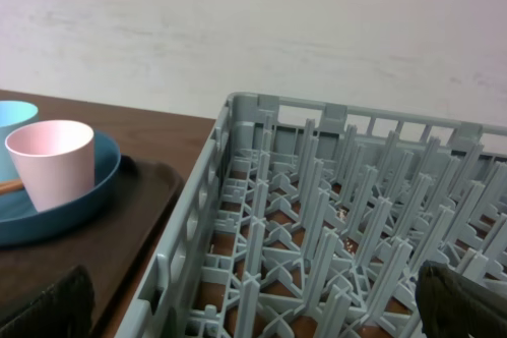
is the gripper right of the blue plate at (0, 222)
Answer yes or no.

yes

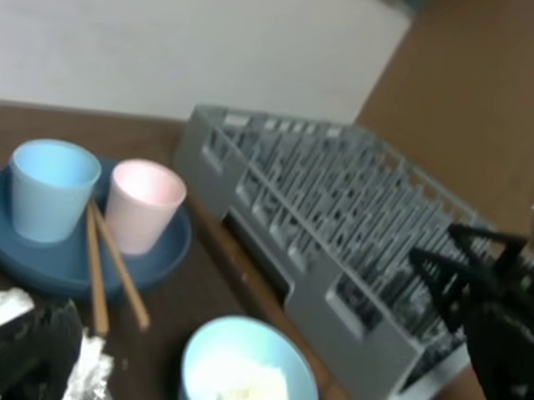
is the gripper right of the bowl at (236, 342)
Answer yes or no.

yes

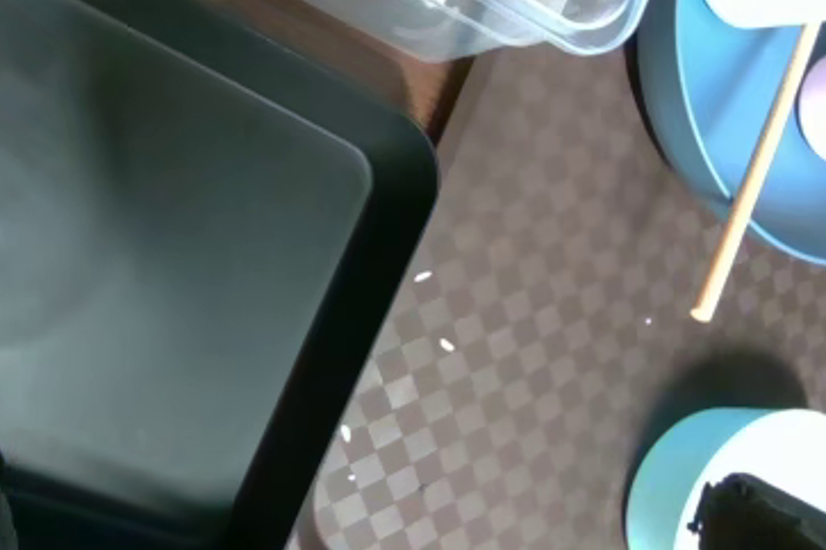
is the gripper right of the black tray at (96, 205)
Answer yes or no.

yes

